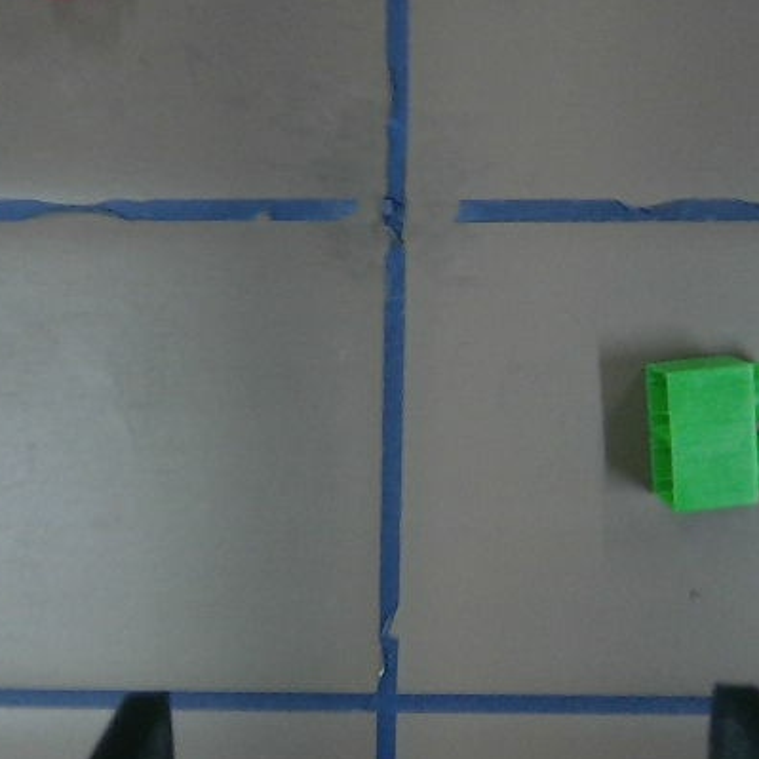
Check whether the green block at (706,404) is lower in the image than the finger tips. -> No.
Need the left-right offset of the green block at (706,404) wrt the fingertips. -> 13.4 centimetres to the right, more or less.
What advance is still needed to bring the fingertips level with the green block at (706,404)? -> Around 23.2 centimetres forward.
